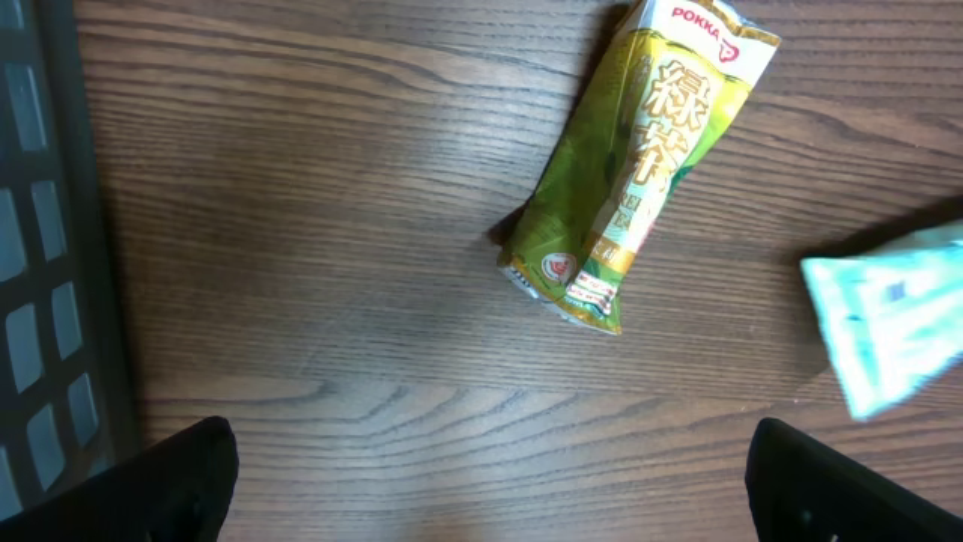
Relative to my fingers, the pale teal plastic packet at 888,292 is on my right.
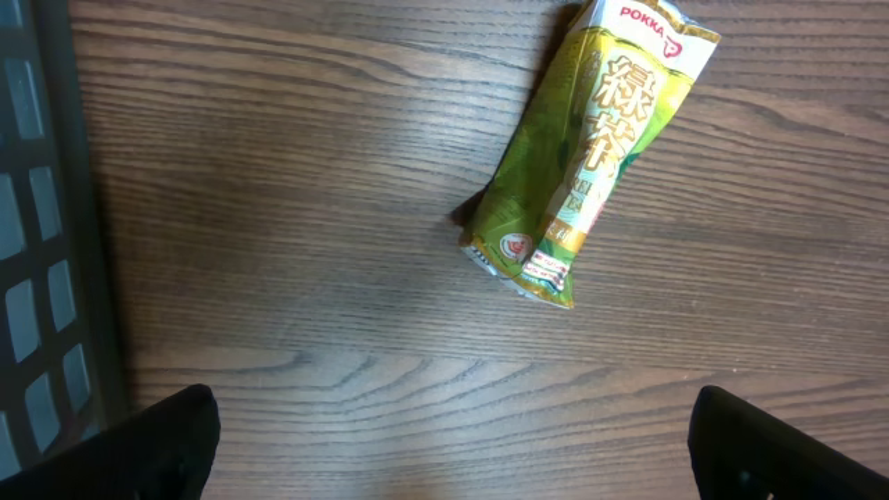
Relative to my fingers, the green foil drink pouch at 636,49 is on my right.
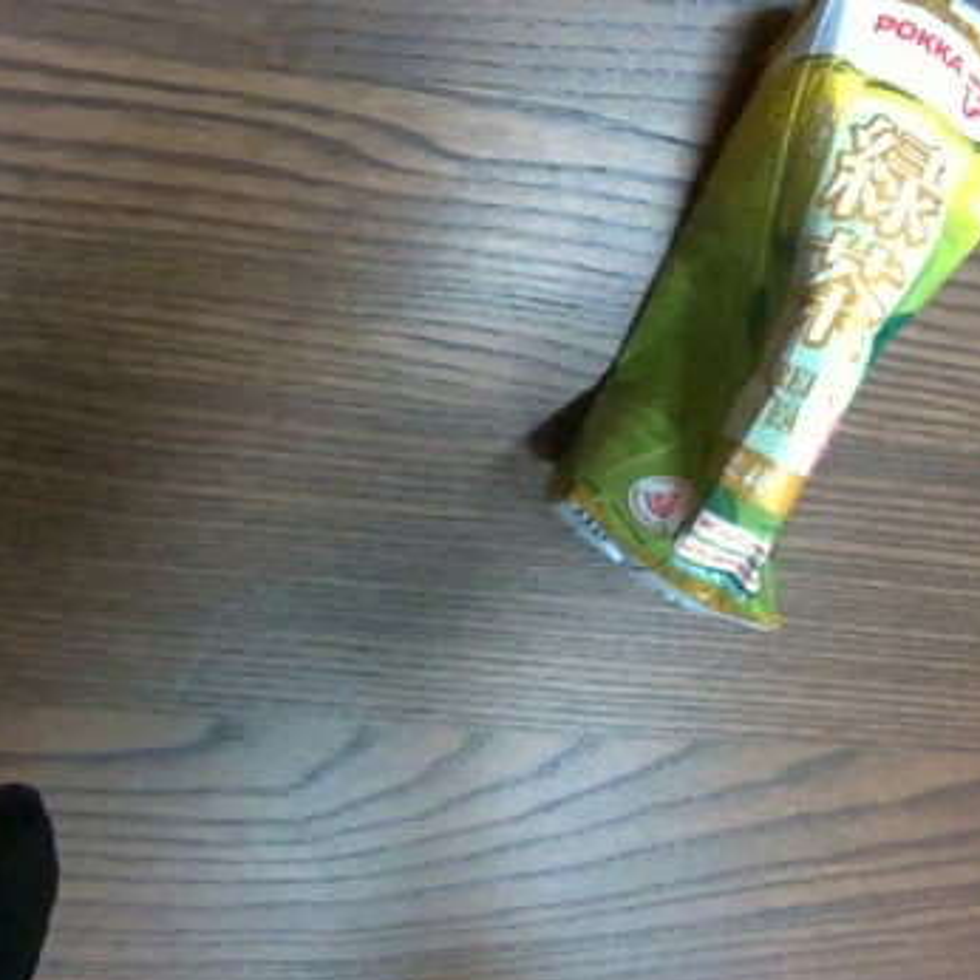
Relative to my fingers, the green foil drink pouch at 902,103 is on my right.
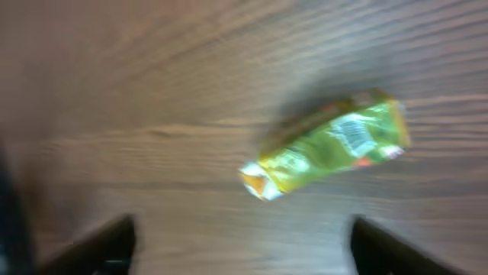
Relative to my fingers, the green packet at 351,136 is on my right.
